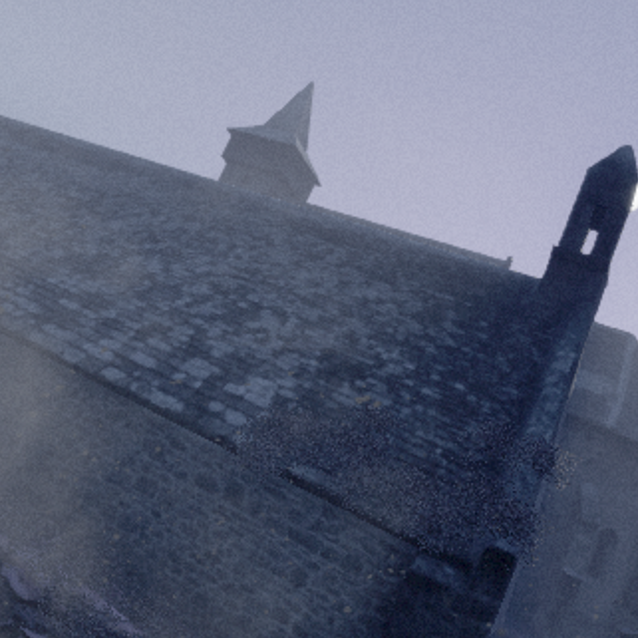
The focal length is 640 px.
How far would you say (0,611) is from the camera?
7273mm

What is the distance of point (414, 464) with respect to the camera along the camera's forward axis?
10.5 metres

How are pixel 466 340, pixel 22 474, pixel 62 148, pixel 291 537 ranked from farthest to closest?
pixel 62 148 > pixel 466 340 > pixel 22 474 > pixel 291 537

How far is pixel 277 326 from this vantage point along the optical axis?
13.6 meters

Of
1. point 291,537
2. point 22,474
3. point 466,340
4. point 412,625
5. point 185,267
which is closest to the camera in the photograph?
point 412,625

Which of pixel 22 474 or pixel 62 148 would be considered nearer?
pixel 22 474

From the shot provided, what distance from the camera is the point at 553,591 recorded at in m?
21.3

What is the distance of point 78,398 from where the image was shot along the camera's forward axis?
12.1 meters

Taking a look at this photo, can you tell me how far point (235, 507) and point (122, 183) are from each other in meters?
13.0

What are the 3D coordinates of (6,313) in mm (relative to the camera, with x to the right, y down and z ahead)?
(-6484, -137, 13364)

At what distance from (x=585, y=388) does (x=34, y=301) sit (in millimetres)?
19532

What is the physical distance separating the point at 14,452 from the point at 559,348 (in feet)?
36.3

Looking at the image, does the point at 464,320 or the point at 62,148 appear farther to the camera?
the point at 62,148

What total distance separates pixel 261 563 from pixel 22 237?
10.7 metres

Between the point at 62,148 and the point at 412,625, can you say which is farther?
the point at 62,148

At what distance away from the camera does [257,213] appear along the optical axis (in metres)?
18.8

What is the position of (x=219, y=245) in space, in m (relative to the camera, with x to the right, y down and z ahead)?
(-2.58, -1.93, 16.61)

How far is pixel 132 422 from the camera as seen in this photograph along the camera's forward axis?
38.0ft

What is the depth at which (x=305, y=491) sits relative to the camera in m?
10.2

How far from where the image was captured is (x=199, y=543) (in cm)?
1056

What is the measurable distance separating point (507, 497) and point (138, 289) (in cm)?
922

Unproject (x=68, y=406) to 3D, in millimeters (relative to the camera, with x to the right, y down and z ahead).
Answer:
(-4710, 1637, 12135)

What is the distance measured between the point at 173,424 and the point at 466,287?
796 centimetres
